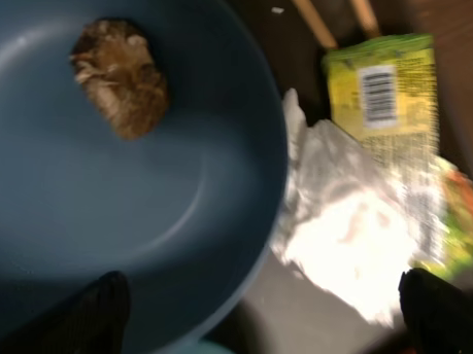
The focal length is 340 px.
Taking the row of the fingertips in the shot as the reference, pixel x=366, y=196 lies above it.
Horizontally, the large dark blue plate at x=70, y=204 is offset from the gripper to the left.
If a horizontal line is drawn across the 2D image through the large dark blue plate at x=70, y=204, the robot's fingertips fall below it.
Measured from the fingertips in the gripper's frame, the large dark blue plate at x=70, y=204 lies 11.3 cm left, 3.1 cm down and 9.4 cm forward.
